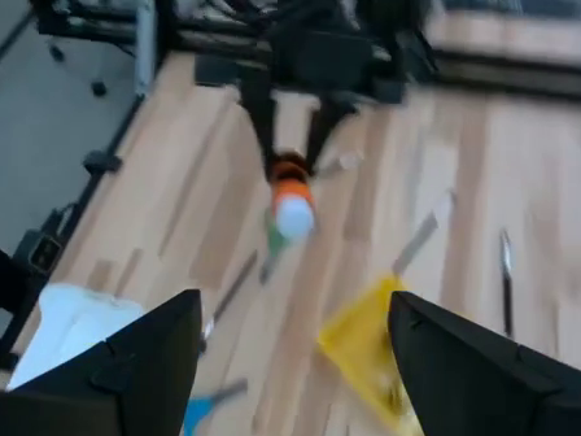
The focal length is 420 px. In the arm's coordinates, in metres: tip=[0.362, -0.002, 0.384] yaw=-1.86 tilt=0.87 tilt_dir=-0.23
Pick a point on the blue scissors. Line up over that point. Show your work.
Blue scissors: at (202, 404)
Going straight down, the gripper lands at: (291, 429)
Gap right in the image ≈ -0.099 m
Gap up in the image ≈ 0.026 m
Image right, in the arm's axes = (cos(yaw), sin(yaw)) = (cos(-1.86), sin(-1.86)) = (-0.285, -0.958)
Image up, in the arm's axes = (-sin(yaw), cos(yaw)) = (0.958, -0.285)
Move = gap right × image right + gap up × image up = -0.099 × (-0.285, -0.958) + 0.026 × (0.958, -0.285) = (0.053, 0.087) m
New position = tip + move = (0.362, -0.002) + (0.053, 0.087) = (0.415, 0.085) m
Distance to move = √(0.053² + 0.087²) = 0.102 m
Lined up already (within 0.02 m)? 0.102 ≥ 0.02, so no
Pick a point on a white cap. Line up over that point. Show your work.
White cap: at (296, 214)
Going straight down, the gripper lands at: (291, 429)
Gap right in the image ≈ 0.007 m
Gap up in the image ≈ 0.133 m
Image right, in the arm's axes = (cos(yaw), sin(yaw)) = (cos(-1.86), sin(-1.86)) = (-0.285, -0.958)
Image up, in the arm's axes = (-sin(yaw), cos(yaw)) = (0.958, -0.285)
Move = gap right × image right + gap up × image up = 0.007 × (-0.285, -0.958) + 0.133 × (0.958, -0.285) = (0.125, -0.045) m
New position = tip + move = (0.362, -0.002) + (0.125, -0.045) = (0.487, -0.047) m
Distance to move = √(0.125² + (-0.045)²) = 0.133 m
Lined up already (within 0.02 m)? 0.133 ≥ 0.02, so no
